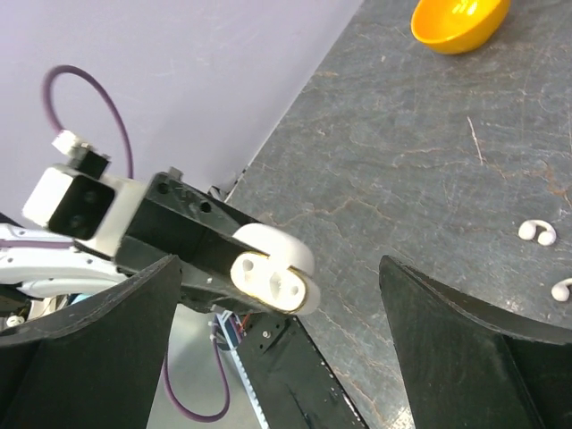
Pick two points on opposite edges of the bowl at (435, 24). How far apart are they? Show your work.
Actual size ≈ 9.9 cm
Edges: (411, 27), (498, 27)
Size in the image = 498 - 411 = 87 px
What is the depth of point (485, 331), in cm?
7.2
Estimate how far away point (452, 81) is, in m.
0.44
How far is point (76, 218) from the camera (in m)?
0.22
